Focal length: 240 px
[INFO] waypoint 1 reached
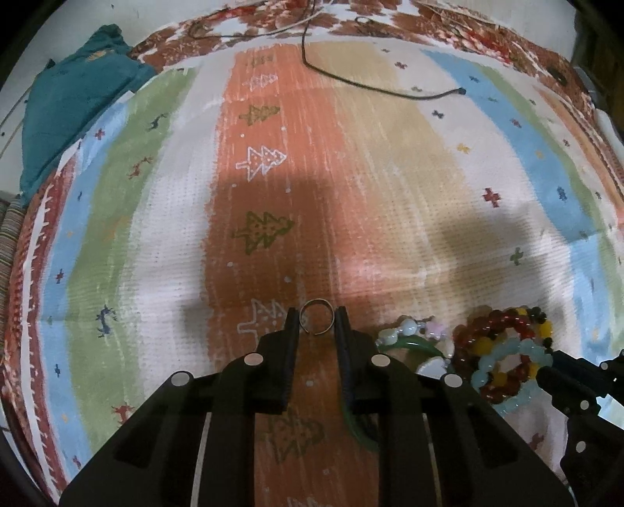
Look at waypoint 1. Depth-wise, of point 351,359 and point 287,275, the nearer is point 351,359.
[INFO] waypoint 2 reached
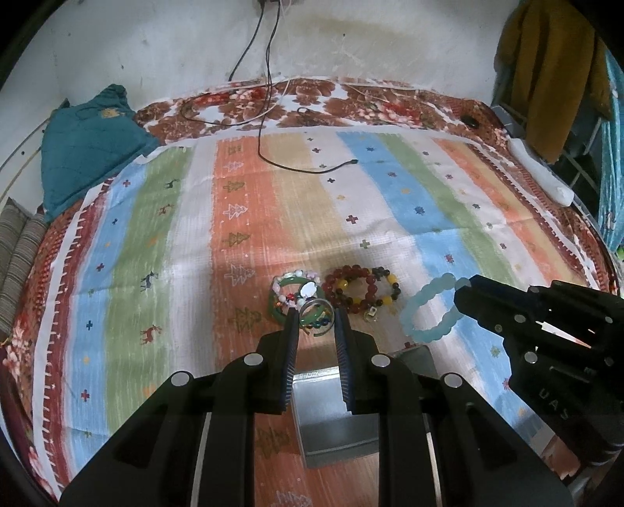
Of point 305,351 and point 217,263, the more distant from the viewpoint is point 217,263.
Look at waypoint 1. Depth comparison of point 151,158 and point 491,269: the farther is point 151,158.
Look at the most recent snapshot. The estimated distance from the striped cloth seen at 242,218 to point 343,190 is 197 millimetres.
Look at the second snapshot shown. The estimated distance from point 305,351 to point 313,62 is 968 millimetres.
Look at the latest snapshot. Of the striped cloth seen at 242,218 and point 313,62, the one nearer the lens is the striped cloth seen at 242,218.
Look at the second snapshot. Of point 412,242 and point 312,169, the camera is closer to point 412,242.
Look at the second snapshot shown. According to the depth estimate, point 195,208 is 389 millimetres from the camera.
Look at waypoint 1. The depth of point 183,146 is 196 millimetres.
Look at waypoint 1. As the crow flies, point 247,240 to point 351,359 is 107 millimetres.
